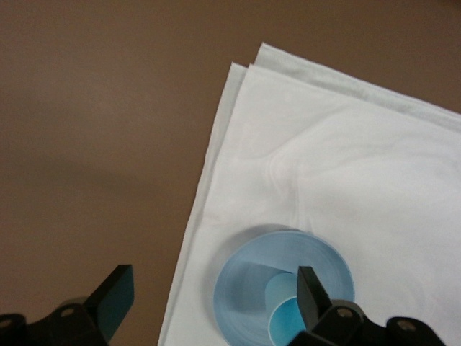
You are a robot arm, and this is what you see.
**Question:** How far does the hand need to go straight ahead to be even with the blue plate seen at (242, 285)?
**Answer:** 22 centimeters.

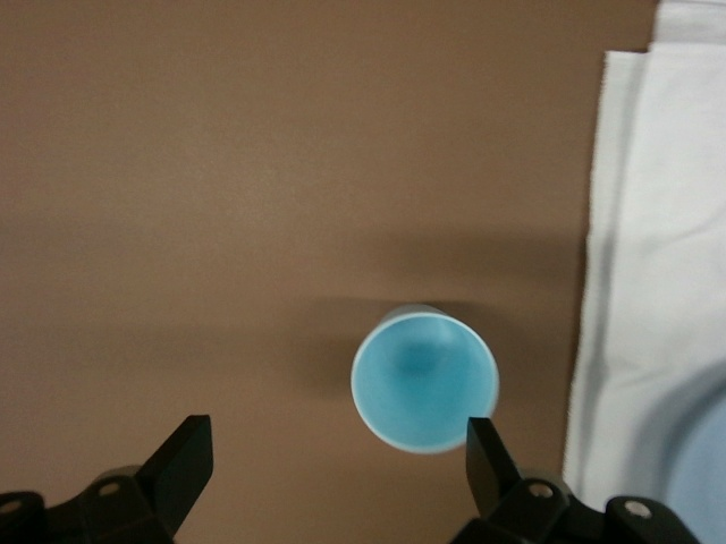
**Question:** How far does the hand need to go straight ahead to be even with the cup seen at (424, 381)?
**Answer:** 14 centimeters.

